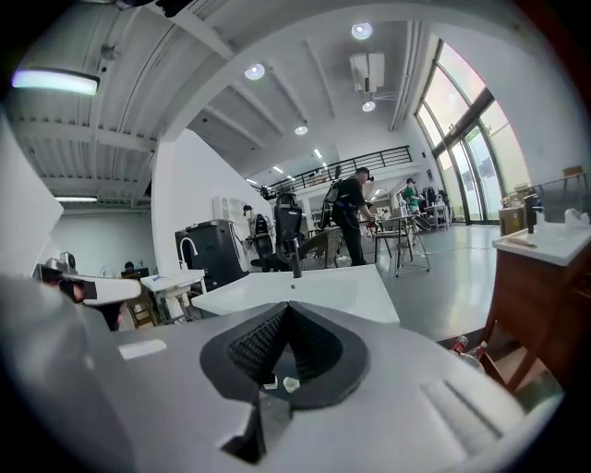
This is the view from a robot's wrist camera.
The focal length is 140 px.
lens-to-point at (389, 132) distance (m): 4.5
the point at (210, 156) z-depth (m): 3.0
closest to lens, the point at (242, 291) or the point at (282, 304): point at (282, 304)
camera range to the point at (325, 214) (m): 2.0
the point at (235, 136) range from camera (m): 5.5
the point at (381, 137) depth estimate (m): 4.7
